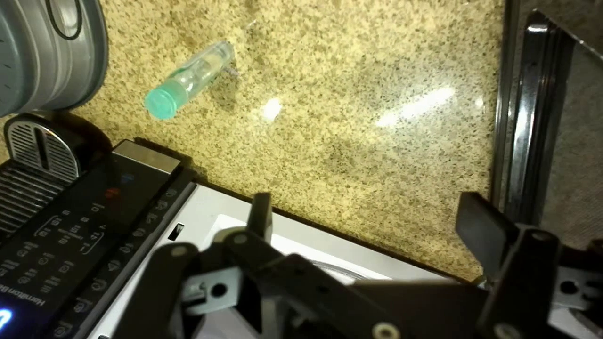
Query: Check: the surface at (81, 254) nearer than 6 inches to camera? (yes/no)
Result: No
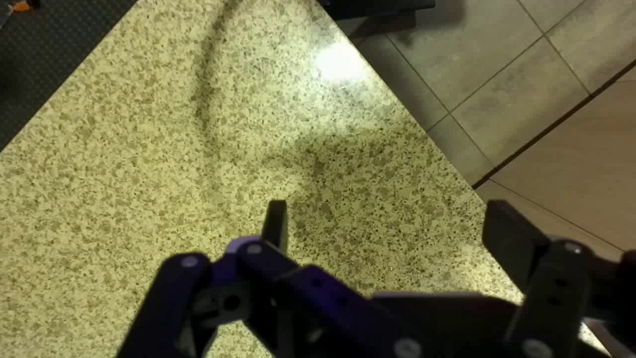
Query: Check: the surface at (34, 261) nearer than 10 inches to camera? (yes/no)
Result: No
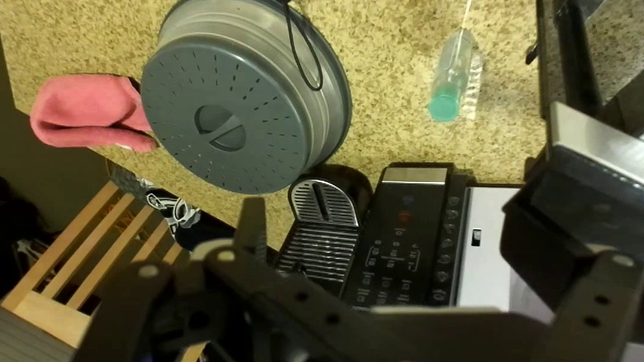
Query: Check: the surface at (507, 361) nearer than 7 inches to camera? (yes/no)
Result: Yes
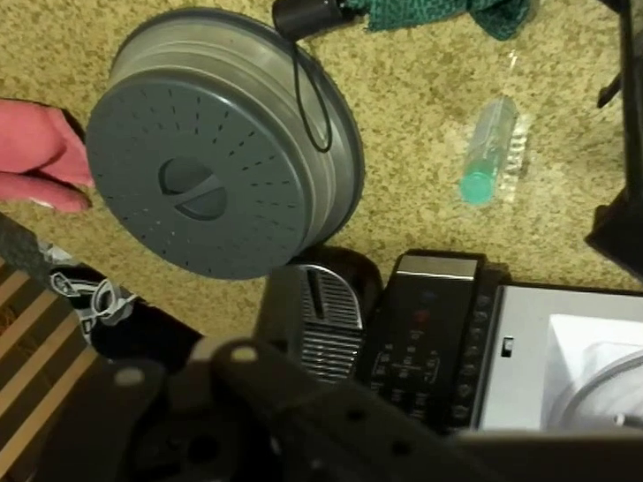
Query: Check: the surface at (316, 306) nearer than 60 inches to camera? (yes/no)
Result: Yes
